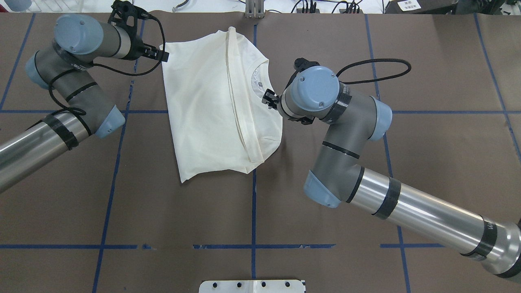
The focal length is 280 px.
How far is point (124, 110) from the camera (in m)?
0.90
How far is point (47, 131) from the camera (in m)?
0.57
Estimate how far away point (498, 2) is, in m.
1.13
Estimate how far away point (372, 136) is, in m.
0.54
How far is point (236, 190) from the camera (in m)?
0.81
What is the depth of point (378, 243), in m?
0.76
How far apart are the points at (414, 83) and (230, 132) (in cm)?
62.6
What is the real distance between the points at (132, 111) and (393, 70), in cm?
86.2
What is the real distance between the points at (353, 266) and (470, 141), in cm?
52.7
